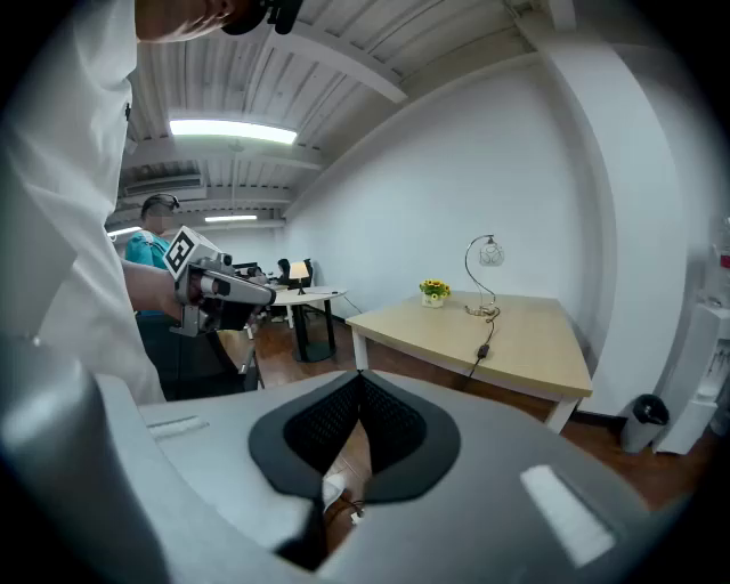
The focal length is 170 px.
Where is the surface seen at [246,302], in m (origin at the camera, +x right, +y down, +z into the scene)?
(-0.161, 0.021, 0.206)

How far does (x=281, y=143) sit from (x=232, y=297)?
289.9 cm

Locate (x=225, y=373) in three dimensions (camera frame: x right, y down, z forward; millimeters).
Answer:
(-562, 345, 531)

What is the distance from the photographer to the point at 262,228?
192.96 inches

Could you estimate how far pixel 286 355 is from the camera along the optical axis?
6.234 feet

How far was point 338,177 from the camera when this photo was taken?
238.6 centimetres

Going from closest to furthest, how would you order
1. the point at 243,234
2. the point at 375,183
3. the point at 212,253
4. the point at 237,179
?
the point at 212,253
the point at 375,183
the point at 237,179
the point at 243,234

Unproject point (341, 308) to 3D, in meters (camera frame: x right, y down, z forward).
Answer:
(-0.418, 0.366, 2.933)

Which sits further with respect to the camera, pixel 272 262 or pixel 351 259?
pixel 272 262

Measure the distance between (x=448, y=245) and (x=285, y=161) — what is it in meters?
2.503

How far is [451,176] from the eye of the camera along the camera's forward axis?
120.0 cm

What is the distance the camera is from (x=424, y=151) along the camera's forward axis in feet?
4.285

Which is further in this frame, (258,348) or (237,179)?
(237,179)

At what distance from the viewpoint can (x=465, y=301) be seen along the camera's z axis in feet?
3.314

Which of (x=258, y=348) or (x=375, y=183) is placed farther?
(x=258, y=348)

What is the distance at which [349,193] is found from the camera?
2239 millimetres

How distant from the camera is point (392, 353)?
185.1 cm

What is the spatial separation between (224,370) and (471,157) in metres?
1.985

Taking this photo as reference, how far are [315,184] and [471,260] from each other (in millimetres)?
2961

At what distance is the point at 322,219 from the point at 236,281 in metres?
3.061

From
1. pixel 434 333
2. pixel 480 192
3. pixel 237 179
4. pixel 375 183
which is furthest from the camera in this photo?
pixel 237 179

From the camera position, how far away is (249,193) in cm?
309.9

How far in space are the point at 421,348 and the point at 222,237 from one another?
599.8cm
